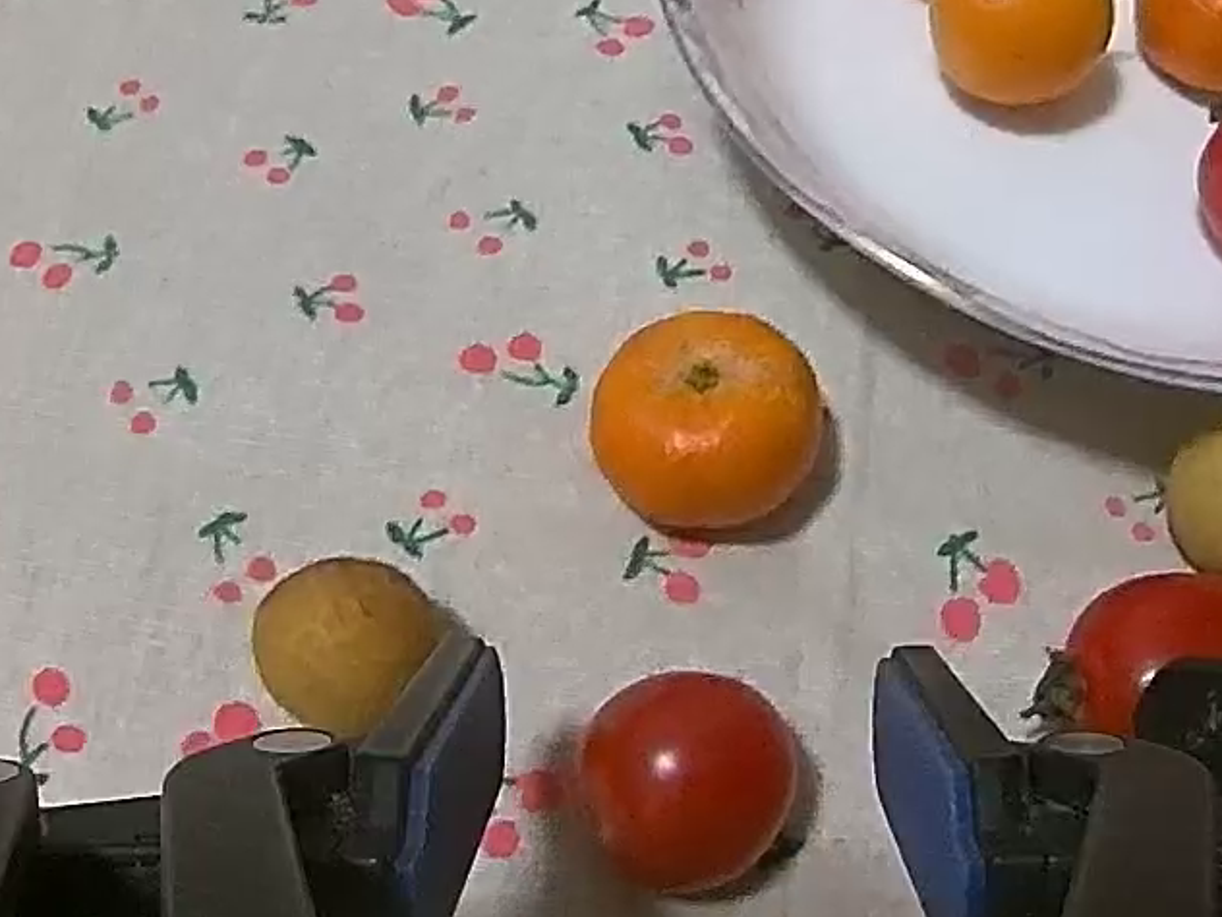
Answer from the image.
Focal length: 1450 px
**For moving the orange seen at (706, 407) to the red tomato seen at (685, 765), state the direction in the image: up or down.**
down

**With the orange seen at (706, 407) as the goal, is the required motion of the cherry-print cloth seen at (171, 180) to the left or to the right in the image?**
right

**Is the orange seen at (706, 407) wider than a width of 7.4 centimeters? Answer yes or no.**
no

